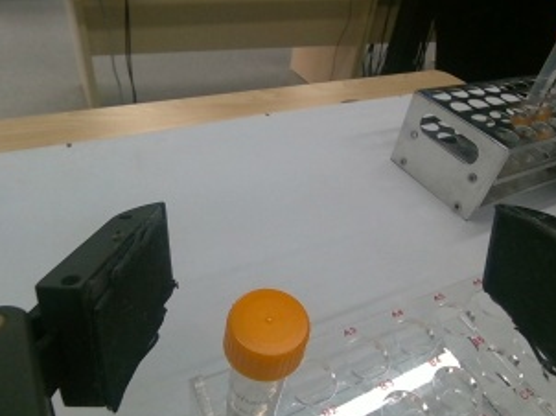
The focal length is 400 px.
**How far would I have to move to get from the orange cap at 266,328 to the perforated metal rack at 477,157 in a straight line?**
about 29.6 cm

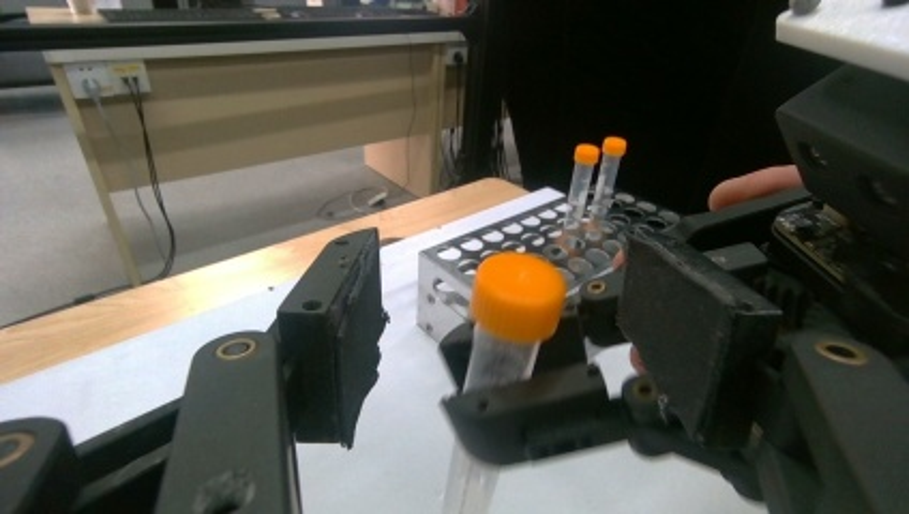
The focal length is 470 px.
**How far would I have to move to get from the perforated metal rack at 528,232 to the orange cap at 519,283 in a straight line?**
about 29.4 cm

